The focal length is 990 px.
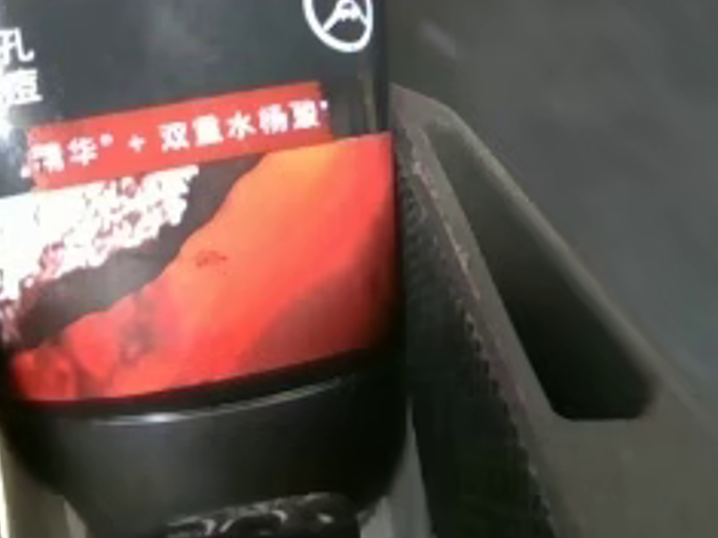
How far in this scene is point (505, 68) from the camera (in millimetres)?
271

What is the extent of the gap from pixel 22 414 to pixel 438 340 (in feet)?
0.131

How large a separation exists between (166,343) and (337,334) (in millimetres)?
17

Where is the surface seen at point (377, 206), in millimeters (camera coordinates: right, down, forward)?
(1, -6, 103)

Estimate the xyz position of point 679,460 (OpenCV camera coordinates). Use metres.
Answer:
(0.023, 0.014, 0.084)

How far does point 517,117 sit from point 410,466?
6.96 inches

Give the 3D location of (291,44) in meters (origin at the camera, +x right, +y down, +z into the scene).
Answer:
(-0.006, -0.021, 0.095)

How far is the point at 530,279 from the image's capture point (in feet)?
0.326

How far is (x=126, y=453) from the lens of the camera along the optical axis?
0.091 m

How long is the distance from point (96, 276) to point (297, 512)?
0.093ft

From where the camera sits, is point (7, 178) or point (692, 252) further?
point (692, 252)

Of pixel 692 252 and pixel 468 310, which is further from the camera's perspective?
pixel 692 252

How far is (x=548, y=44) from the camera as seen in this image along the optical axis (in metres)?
0.276

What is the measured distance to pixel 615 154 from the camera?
0.922ft

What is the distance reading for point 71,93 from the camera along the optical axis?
0.088 metres

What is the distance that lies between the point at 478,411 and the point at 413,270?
0.018m

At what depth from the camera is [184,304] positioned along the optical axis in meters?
0.091

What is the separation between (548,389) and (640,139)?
20.2cm

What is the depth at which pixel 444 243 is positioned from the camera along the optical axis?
3.85 inches

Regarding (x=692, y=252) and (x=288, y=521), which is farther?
(x=692, y=252)

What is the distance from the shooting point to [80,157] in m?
0.088
